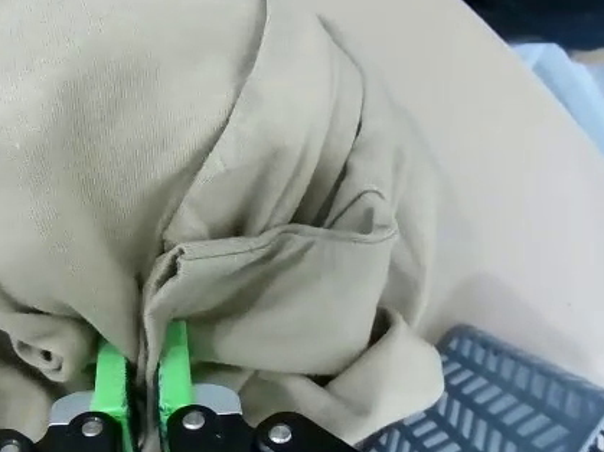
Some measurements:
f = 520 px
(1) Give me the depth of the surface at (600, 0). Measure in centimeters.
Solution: 30.3 centimeters.
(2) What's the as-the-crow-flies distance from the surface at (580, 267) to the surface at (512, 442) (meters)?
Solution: 0.164 meters.
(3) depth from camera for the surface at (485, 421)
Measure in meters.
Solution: 0.233 meters.
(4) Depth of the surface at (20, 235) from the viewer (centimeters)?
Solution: 9.3 centimeters.
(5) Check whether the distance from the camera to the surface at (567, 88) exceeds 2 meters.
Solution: No.
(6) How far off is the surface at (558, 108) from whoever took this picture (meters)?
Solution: 0.296 meters.
